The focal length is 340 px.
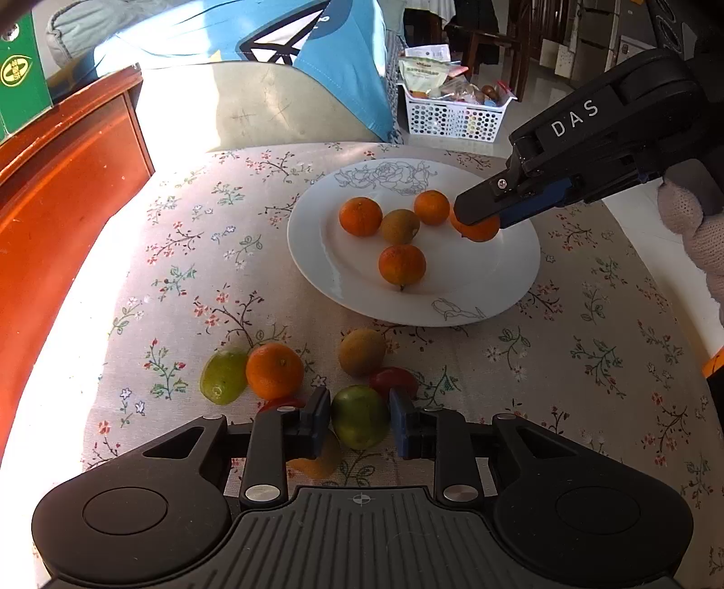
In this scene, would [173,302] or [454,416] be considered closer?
[454,416]

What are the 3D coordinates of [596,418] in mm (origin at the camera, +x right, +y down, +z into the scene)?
(145, 66, 167)

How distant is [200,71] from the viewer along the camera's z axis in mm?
283

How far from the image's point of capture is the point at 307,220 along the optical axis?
0.859 ft

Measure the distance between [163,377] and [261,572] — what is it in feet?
0.636

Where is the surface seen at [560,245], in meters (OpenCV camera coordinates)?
(0.180, -0.062, 0.266)

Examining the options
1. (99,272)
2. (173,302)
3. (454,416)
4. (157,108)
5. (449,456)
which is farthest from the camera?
(157,108)

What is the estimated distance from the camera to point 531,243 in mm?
244

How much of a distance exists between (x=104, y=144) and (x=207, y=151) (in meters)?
0.141

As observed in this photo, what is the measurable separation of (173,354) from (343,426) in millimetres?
140

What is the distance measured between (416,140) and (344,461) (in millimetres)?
1219

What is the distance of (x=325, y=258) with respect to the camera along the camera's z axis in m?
0.239

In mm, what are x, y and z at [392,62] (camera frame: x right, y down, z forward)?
(91, -774, 835)

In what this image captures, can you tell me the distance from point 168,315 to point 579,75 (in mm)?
3568

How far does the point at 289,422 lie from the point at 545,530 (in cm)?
8.1

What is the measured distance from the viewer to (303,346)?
0.208 meters

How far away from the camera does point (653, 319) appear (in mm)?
214

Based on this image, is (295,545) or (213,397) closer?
(295,545)

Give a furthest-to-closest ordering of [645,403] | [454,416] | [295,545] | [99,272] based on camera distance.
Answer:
[99,272] > [645,403] > [454,416] > [295,545]

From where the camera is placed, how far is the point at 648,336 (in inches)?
7.99

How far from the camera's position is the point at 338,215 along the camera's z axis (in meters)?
0.274

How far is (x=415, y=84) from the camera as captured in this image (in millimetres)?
968

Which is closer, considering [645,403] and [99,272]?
[645,403]
